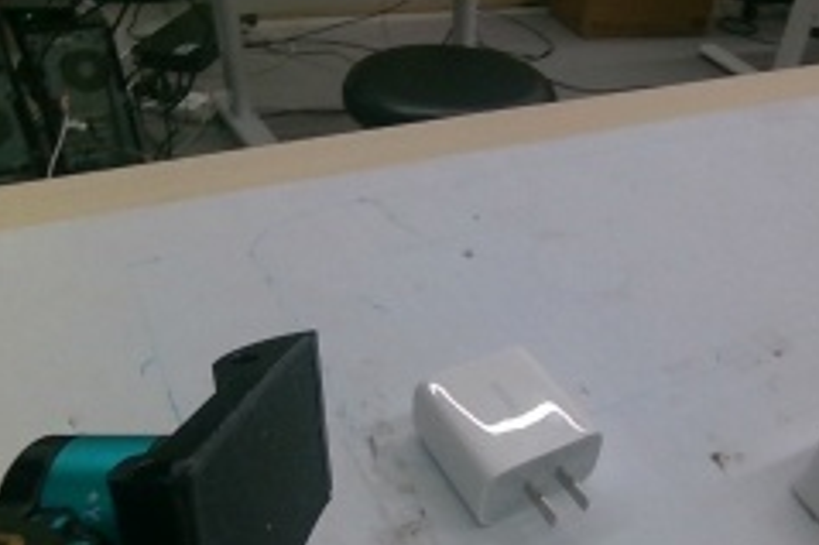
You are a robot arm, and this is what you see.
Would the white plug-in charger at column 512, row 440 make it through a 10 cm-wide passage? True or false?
true
